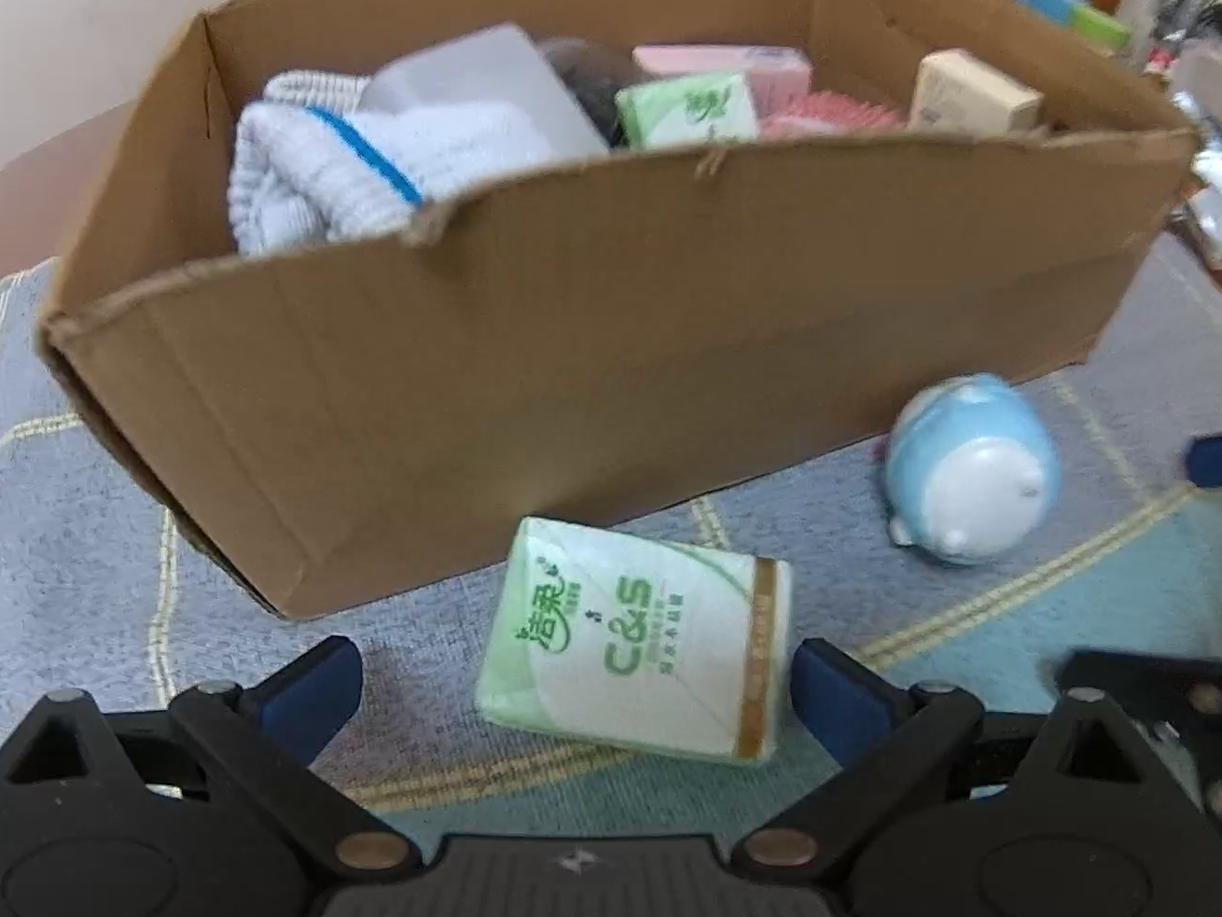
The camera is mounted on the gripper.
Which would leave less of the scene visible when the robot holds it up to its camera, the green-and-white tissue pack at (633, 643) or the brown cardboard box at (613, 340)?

the brown cardboard box

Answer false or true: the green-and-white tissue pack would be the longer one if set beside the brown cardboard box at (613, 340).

false

